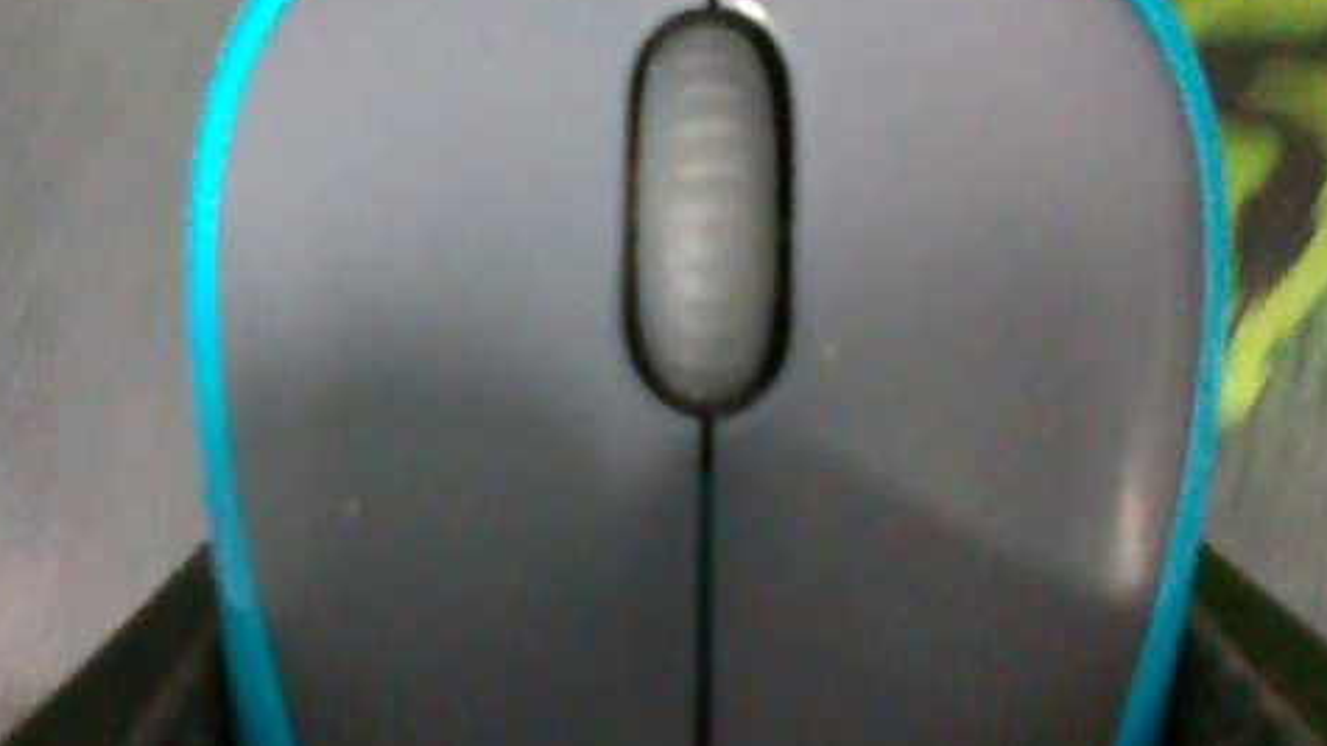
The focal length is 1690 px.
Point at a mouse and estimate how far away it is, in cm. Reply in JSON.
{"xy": [710, 247], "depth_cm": 8.7}
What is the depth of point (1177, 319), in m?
0.088
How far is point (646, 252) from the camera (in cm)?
8.8
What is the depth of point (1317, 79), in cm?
15.3
